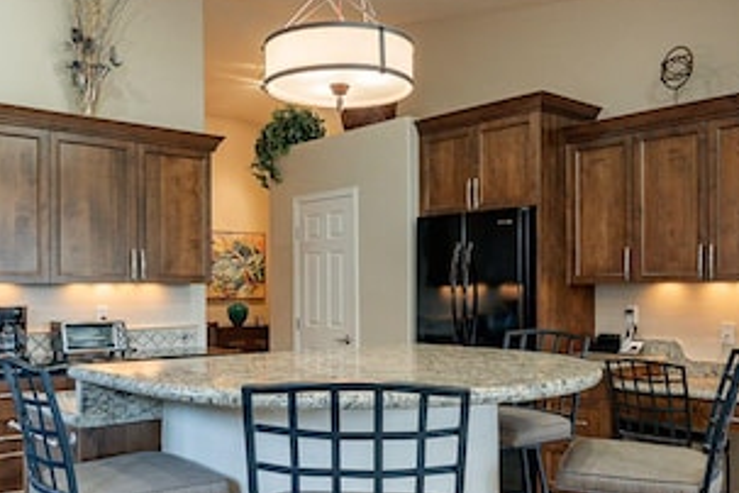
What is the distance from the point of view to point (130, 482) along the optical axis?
2.30m

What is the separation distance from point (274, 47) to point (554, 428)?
71.6 inches

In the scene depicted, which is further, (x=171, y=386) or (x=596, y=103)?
(x=596, y=103)

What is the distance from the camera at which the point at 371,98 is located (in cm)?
343

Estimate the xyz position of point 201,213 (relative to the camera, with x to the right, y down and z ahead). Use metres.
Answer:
(-1.08, -0.20, 5.27)

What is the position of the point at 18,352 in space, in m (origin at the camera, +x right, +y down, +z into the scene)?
(-1.97, 0.60, 4.59)

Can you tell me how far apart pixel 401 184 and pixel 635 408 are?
2.33 meters

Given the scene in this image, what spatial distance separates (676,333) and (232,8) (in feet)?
12.7

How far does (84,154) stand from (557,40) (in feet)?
10.5

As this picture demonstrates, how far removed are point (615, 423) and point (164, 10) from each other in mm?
3799

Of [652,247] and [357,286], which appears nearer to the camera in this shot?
[652,247]

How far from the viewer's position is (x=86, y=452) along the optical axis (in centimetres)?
268

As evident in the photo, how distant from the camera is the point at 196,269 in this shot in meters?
5.21

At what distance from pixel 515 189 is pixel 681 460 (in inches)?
110

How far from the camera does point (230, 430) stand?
248 centimetres

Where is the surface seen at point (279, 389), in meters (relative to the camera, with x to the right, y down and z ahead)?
(-0.19, 0.31, 1.75)

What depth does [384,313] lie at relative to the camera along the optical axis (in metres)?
5.92

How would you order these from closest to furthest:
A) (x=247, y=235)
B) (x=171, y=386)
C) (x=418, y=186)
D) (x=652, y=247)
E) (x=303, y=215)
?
(x=171, y=386) → (x=652, y=247) → (x=418, y=186) → (x=303, y=215) → (x=247, y=235)

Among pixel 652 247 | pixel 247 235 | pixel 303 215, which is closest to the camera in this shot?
pixel 652 247

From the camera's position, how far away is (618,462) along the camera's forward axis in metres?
2.52

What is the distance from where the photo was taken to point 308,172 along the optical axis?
6.82 m

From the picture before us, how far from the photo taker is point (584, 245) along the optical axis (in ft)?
16.5
